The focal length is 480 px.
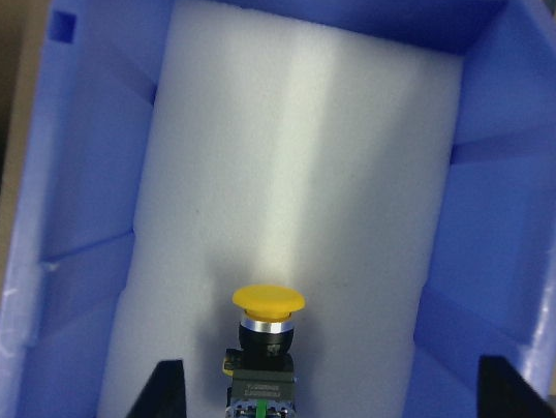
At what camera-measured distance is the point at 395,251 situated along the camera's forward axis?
1.034 feet

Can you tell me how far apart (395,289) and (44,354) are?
8.08 inches

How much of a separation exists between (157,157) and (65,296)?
0.113m

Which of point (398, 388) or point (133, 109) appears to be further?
point (398, 388)

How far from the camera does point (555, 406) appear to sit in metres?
0.347

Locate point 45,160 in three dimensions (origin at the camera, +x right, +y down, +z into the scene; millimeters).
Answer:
(-94, -20, 198)

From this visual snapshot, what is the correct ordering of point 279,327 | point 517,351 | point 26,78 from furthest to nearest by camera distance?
point 26,78 > point 279,327 > point 517,351

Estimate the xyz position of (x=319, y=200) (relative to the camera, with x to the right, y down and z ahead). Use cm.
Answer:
(2.7, -0.6, 31.4)

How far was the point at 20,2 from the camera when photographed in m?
0.333

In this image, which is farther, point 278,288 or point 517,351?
point 278,288

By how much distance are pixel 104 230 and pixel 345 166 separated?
15.2 centimetres

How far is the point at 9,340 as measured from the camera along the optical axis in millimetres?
202

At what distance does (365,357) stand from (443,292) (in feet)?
0.223

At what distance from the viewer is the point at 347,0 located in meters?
0.280

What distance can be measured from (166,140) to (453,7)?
190 mm

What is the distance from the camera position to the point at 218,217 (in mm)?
313

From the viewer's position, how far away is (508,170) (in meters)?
0.244

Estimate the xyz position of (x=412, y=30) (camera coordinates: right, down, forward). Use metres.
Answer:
(0.084, -0.112, 0.295)

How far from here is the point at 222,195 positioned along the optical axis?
12.32 inches

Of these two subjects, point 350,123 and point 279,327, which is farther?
point 350,123

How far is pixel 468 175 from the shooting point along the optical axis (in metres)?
0.287

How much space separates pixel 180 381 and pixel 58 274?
0.104 meters

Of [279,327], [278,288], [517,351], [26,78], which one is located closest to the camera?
[517,351]
